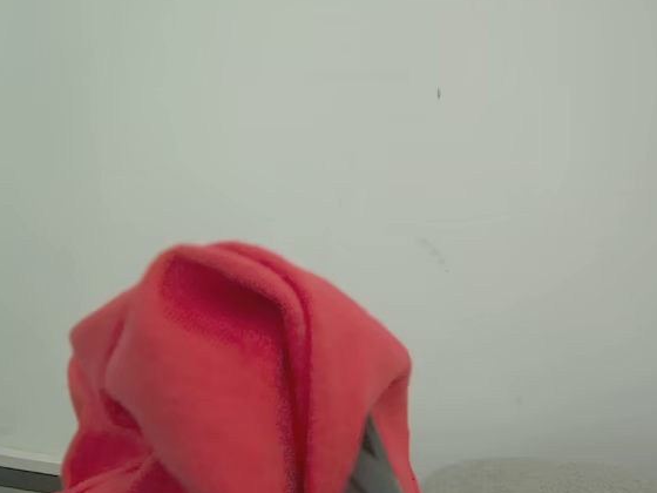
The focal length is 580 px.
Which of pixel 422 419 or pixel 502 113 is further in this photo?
pixel 422 419

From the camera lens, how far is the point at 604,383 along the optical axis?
66.3 cm

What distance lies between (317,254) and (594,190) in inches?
11.64

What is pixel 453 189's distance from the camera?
24.46 inches

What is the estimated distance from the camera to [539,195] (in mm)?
612

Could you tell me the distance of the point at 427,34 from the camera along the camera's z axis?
1.917ft

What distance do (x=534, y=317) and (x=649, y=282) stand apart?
0.404 ft

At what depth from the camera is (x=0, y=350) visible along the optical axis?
2.431 feet

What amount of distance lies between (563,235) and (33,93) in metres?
0.591

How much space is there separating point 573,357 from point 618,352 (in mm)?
50

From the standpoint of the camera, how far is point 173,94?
62.6 cm

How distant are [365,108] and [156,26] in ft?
0.742

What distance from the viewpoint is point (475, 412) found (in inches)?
27.30

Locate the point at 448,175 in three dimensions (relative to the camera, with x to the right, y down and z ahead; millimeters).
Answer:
(124, -72, 618)

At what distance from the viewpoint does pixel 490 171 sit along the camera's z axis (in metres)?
0.611

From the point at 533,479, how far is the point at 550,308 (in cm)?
26.6

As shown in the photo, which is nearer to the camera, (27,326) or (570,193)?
(570,193)

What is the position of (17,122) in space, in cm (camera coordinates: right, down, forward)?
(-34.8, -13.8, 65.3)

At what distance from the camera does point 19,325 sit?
0.727m

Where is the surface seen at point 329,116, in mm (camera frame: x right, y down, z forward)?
(-1, -131, 615)
